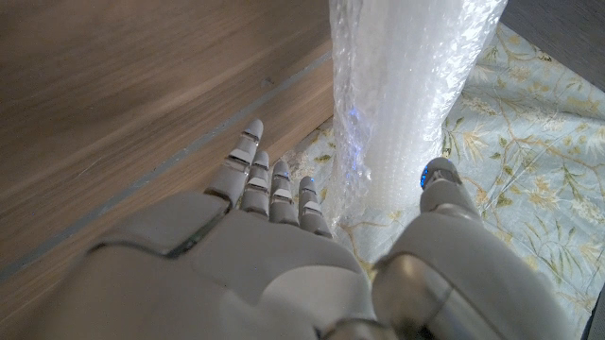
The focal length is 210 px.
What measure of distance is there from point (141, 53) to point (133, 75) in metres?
0.020

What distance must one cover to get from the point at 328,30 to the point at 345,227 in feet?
1.314

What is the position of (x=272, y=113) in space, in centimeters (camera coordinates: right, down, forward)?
(-6.4, -11.2, 39.9)

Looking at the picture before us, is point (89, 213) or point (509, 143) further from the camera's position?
point (509, 143)

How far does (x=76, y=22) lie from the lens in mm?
137

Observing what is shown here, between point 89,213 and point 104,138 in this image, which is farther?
point 89,213

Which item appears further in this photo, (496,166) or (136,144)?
(496,166)

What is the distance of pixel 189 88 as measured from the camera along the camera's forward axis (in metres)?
0.231

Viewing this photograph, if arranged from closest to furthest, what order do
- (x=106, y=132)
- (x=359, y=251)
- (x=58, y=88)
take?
(x=58, y=88) → (x=106, y=132) → (x=359, y=251)

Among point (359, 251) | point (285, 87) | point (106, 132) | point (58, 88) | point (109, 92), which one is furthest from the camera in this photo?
point (359, 251)

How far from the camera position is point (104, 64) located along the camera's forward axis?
0.163 m

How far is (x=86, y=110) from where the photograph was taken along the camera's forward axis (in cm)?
17.6

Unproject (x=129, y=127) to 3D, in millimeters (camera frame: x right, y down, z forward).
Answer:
(-179, -47, 212)

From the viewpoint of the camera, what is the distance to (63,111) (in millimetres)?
165

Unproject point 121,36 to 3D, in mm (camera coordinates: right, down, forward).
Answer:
(-139, -98, 158)

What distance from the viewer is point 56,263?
0.270m

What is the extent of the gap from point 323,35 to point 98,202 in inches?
14.93

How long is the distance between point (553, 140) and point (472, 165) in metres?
0.307

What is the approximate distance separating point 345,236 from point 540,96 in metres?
0.827

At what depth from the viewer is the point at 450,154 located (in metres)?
0.635

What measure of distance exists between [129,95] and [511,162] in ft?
2.982

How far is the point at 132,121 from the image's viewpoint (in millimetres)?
212

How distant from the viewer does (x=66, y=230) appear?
24.7 cm
